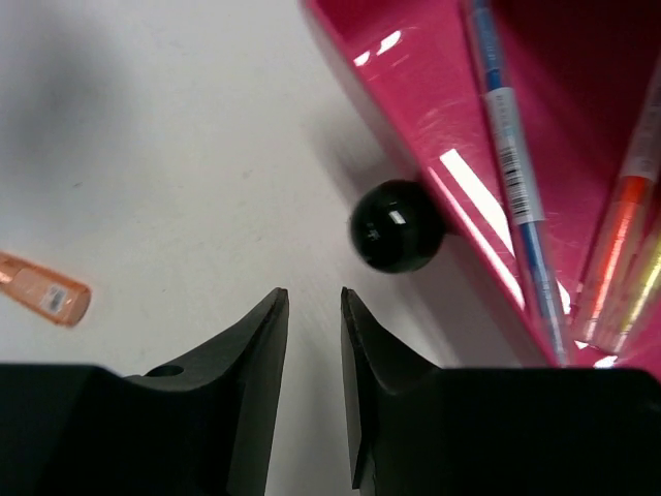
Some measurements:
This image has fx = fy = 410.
I need to move sideways to line up with the orange pen at <620, 238>, and the move is 0.096 m right.
The black knob sits 0.120 m from the camera.
The blue pen at <511, 155> is positioned to the gripper's right.
The black knob is positioned to the gripper's right.
